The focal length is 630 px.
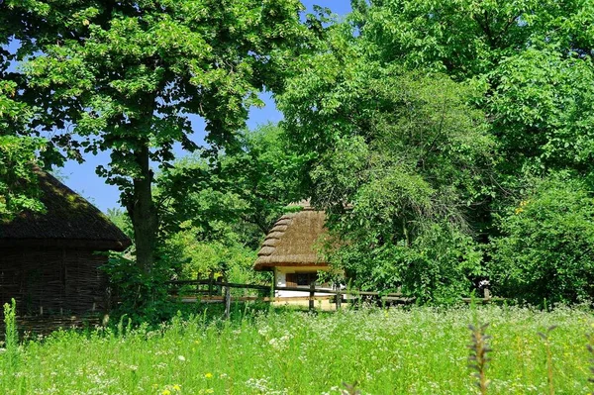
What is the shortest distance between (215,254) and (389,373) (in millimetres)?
32183

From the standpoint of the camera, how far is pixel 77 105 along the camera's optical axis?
51.1 feet

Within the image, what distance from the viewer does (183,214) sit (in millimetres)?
17000

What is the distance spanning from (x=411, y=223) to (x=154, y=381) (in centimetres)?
1405

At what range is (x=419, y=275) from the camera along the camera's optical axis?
18.9 m

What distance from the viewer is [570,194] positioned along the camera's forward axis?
17.3 m

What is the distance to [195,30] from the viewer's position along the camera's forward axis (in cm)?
1550

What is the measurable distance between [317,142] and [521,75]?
701cm

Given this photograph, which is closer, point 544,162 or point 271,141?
point 544,162

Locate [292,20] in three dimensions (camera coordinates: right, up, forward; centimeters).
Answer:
(-12, 487, 1731)

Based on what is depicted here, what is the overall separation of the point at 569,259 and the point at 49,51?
1390cm

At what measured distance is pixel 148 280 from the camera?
50.5 feet

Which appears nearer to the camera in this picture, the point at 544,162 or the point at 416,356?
the point at 416,356

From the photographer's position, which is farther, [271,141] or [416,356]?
[271,141]

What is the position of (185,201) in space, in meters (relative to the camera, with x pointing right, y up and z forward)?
(-3.06, -0.11, 17.31)

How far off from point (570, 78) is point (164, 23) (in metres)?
14.0

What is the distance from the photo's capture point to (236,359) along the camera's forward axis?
313 inches

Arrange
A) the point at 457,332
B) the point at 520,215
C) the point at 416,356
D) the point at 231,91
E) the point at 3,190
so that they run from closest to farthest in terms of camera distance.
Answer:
1. the point at 416,356
2. the point at 457,332
3. the point at 3,190
4. the point at 231,91
5. the point at 520,215

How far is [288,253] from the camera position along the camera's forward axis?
116 ft

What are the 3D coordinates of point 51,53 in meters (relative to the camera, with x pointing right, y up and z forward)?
(-5.57, 3.26, 14.31)

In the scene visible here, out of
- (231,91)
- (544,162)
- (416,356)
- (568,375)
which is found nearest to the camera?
(568,375)

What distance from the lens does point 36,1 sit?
14.1 m

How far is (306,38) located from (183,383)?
519 inches
